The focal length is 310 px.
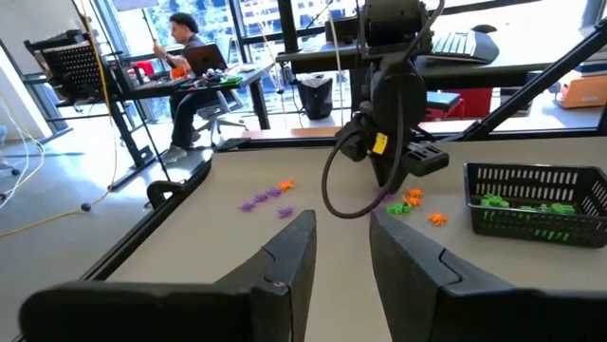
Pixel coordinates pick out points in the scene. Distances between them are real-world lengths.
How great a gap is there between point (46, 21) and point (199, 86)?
92.43 inches

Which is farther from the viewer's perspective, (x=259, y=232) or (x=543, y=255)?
(x=259, y=232)

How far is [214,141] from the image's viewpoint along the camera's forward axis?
3.195 meters

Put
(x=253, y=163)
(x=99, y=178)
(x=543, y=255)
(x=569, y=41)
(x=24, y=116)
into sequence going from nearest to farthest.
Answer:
(x=543, y=255) → (x=253, y=163) → (x=569, y=41) → (x=99, y=178) → (x=24, y=116)

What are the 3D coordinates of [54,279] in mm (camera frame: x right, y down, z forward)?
(-1443, 605, 1743)

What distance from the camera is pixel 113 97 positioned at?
2102 millimetres

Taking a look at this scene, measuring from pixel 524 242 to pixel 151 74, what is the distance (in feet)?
8.665

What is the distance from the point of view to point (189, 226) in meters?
0.505

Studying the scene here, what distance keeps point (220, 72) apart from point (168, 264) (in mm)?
2005

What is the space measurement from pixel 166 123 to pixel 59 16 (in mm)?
1371

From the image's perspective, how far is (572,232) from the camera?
1.124ft

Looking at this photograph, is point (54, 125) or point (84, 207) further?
point (54, 125)

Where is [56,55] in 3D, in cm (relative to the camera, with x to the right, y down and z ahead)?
(-165.7, -78.6, 201.6)

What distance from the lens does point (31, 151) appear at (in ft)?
12.254

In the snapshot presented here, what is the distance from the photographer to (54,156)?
11.856 ft

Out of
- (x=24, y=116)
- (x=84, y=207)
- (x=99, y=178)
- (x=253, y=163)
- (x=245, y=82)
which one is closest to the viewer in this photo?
(x=253, y=163)

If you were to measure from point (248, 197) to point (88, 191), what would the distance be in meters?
2.785

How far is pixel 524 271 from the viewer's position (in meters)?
0.337

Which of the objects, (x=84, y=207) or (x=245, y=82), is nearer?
(x=245, y=82)

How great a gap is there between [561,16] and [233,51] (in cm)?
307.9

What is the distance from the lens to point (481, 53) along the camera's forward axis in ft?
2.978

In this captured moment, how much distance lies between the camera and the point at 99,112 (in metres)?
3.262

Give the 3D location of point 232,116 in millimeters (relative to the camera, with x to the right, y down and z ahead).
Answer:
(-759, -598, 3182)
